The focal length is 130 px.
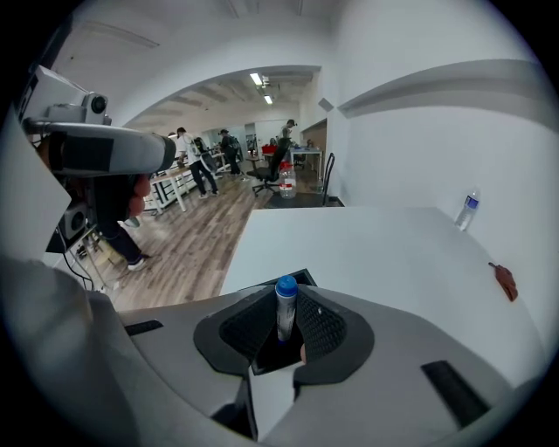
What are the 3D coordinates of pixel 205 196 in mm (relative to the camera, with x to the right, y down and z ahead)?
(-1623, -548, 2536)

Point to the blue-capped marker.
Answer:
(285, 310)

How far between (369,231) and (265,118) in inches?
210.92

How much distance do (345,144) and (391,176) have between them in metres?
1.047

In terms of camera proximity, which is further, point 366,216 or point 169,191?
point 169,191

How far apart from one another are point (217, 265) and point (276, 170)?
177.7 cm

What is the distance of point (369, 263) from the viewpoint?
29.3cm

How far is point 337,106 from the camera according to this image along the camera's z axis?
4.213ft

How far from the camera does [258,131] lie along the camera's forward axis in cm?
420.3

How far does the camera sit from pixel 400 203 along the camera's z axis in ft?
2.580

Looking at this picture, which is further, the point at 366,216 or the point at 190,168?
the point at 190,168

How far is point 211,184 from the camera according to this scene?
2.468 m

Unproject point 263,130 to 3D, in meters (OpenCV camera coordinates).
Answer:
(-0.694, -3.362, 4.206)

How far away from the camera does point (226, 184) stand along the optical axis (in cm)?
316.0

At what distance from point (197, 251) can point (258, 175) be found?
5.277ft

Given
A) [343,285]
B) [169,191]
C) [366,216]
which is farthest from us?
[169,191]

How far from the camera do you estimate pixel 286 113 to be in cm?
399.6

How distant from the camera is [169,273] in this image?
1.065 m
